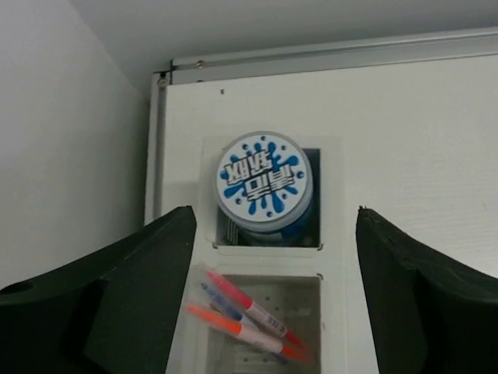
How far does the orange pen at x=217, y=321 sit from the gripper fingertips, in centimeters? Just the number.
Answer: 15
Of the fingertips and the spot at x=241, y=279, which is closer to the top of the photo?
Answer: the fingertips
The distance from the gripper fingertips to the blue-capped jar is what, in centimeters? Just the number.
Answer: 10
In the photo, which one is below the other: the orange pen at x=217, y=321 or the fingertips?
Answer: the orange pen at x=217, y=321
